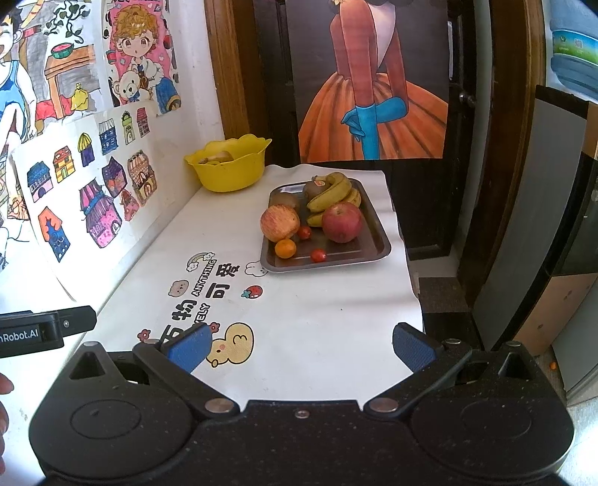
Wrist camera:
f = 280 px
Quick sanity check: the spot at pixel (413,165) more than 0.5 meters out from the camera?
Yes.
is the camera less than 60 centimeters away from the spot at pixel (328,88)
No.
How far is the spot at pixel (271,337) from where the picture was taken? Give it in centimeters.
33
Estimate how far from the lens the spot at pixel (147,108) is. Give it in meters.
0.46
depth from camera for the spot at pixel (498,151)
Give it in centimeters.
74
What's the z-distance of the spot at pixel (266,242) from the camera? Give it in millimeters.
463
